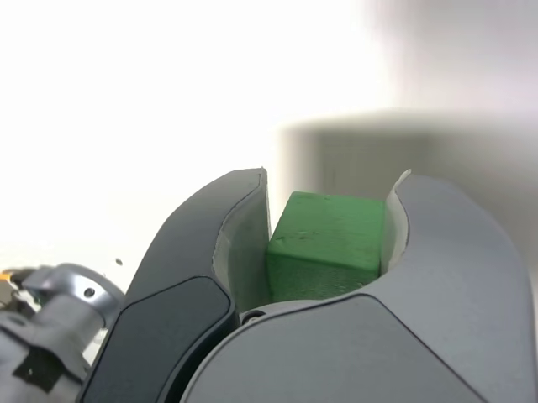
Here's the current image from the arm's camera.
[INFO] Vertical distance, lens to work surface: 6.6 inches
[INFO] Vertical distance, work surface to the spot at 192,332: 5.5 inches
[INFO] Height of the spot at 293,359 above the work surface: 5.6 inches
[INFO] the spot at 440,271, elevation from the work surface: 4.6 inches
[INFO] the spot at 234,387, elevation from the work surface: 5.8 inches
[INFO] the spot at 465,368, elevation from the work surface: 5.4 inches
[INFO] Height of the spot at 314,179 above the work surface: 0.0 inches
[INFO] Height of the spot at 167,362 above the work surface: 5.7 inches
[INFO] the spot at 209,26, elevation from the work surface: 0.0 inches
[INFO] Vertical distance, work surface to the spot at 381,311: 5.1 inches
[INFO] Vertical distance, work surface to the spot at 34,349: 3.3 inches
